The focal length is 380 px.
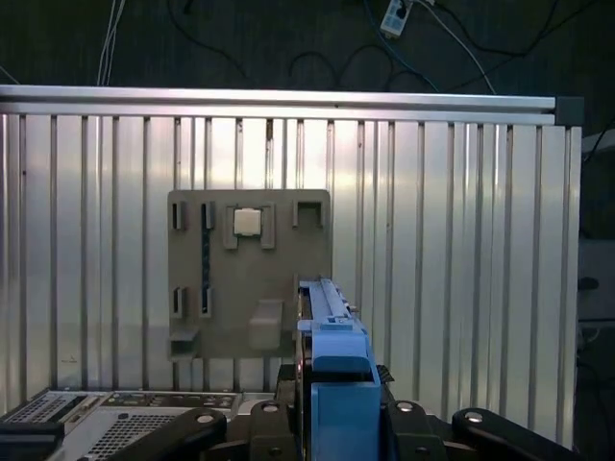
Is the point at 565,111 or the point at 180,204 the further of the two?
the point at 565,111

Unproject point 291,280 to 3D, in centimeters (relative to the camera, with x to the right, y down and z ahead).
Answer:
(-1.8, 5.7, 48.9)

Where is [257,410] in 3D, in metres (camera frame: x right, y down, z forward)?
(-0.014, 0.050, 0.108)

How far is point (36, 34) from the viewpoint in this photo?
1312 millimetres

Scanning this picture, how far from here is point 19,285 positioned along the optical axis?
0.491 metres

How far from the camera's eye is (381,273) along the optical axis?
50.1 centimetres

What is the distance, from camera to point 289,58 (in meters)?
1.320

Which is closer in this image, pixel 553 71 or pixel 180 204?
pixel 180 204

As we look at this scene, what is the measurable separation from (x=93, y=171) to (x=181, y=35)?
1.040 m

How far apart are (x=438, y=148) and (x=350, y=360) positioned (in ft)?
1.443

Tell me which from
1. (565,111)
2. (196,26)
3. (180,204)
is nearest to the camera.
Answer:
(180,204)

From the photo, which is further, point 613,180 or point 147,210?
point 613,180

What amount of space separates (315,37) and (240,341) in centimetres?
117.7

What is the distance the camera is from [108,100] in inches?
19.29

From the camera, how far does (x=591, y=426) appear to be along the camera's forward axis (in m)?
1.360

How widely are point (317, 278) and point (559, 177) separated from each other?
1.153ft

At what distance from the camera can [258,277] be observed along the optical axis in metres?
0.489

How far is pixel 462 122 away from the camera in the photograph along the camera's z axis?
500mm

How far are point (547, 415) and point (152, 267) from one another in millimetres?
564

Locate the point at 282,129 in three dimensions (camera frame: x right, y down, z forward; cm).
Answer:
(-3.0, -13.9, 49.5)

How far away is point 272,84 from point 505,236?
1.044 meters

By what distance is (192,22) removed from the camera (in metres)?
1.311

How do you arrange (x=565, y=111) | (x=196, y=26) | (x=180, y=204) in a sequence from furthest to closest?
(x=196, y=26) → (x=565, y=111) → (x=180, y=204)
